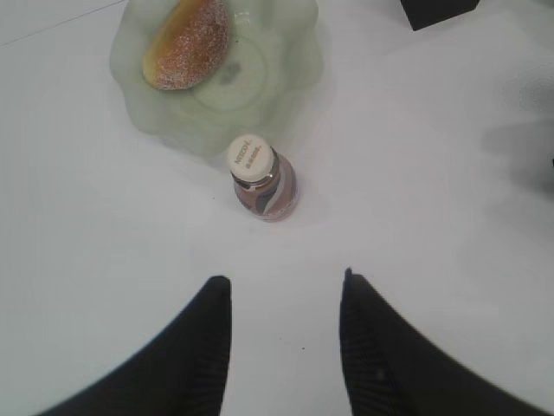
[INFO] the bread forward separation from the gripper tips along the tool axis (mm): 350
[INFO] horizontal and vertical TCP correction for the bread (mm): 94 to the left / 53 up
